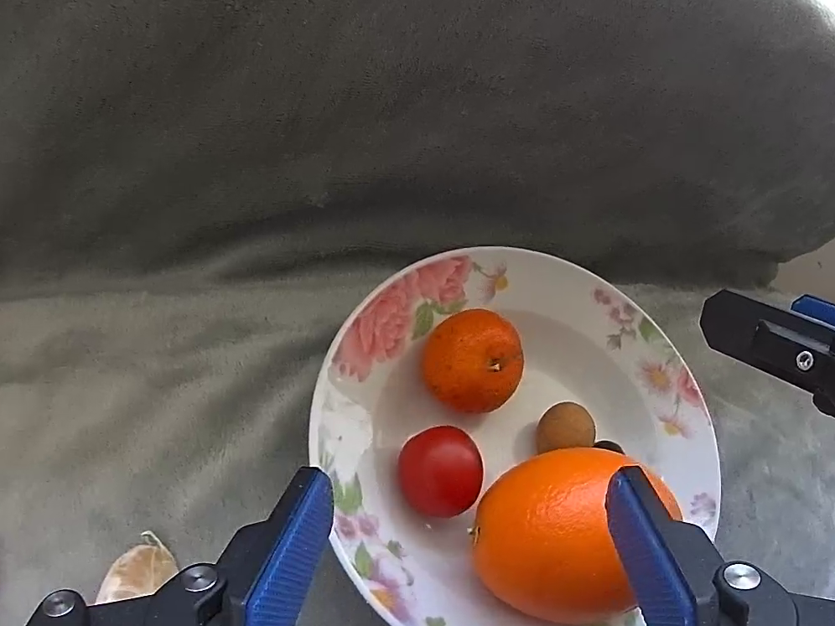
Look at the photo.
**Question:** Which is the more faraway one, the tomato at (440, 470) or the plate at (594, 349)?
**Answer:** the plate

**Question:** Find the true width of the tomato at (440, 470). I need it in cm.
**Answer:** 3.1 cm

